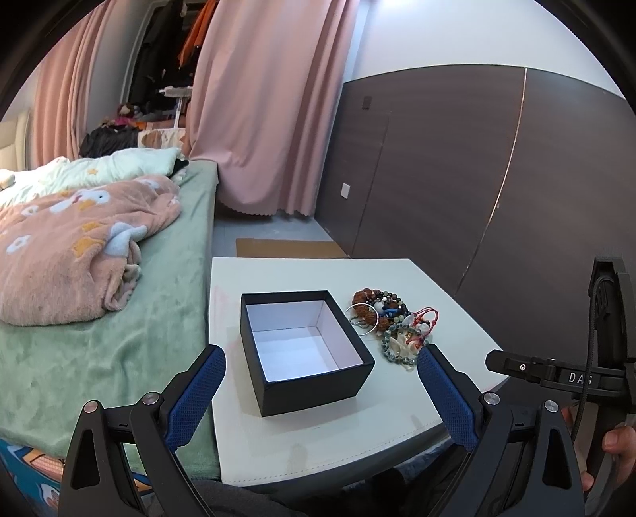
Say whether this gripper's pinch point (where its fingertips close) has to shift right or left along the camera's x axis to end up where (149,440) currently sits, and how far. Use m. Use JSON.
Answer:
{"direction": "left", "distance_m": 0.047}

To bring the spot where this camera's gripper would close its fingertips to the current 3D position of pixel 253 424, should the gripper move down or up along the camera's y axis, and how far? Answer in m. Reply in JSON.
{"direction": "down", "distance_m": 0.097}

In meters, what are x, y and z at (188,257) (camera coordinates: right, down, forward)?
(-0.233, -0.032, 0.389)

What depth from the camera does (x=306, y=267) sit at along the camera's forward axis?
436 millimetres

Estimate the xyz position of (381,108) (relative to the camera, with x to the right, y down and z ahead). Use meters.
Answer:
(0.339, -0.930, 1.095)

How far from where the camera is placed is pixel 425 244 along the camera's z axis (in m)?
0.922

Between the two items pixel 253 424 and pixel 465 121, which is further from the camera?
pixel 465 121

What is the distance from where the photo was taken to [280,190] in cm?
167.5

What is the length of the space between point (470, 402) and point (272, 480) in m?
0.167

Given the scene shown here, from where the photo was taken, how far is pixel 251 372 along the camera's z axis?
0.710 ft

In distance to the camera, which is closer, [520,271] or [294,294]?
[294,294]

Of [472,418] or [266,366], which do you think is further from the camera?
[266,366]

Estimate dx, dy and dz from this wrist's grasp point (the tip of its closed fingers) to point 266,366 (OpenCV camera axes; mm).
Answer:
(-56, 61, 111)

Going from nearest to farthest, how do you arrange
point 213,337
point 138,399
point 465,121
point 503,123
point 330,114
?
point 138,399 < point 213,337 < point 503,123 < point 465,121 < point 330,114

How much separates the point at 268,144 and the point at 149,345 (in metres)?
1.531

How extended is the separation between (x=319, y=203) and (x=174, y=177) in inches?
49.60

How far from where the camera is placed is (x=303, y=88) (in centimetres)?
126.2

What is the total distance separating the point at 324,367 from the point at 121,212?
0.475 meters

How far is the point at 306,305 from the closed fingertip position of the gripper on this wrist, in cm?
15.5

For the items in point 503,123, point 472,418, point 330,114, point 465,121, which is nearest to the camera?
point 472,418

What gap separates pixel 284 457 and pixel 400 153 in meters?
1.200

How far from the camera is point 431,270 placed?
89.8cm

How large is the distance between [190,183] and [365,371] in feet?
3.006

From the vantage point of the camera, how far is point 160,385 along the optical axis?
18.8cm

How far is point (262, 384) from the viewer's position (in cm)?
17.1

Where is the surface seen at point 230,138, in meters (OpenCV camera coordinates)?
(-0.590, -0.903, 1.353)

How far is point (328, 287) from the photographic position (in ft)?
1.302
